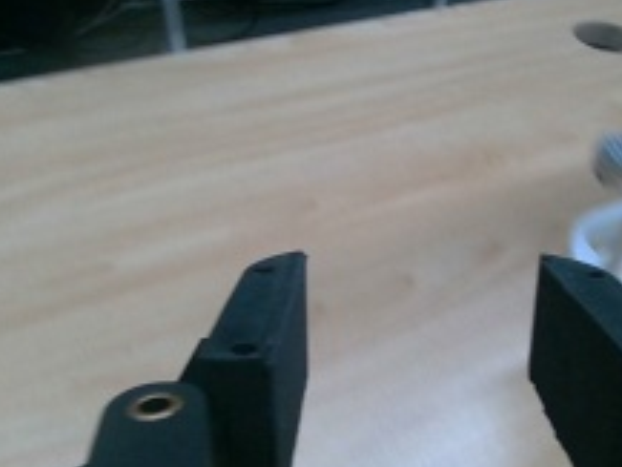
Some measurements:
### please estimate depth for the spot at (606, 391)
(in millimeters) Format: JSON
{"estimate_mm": 74}

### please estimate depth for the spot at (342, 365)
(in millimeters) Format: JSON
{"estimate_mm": 239}

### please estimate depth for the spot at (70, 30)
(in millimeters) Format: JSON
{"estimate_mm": 1440}

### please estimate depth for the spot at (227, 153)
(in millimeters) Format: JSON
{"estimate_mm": 342}

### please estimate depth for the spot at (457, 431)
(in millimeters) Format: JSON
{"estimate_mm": 217}

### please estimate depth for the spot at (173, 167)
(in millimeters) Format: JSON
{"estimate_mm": 333}

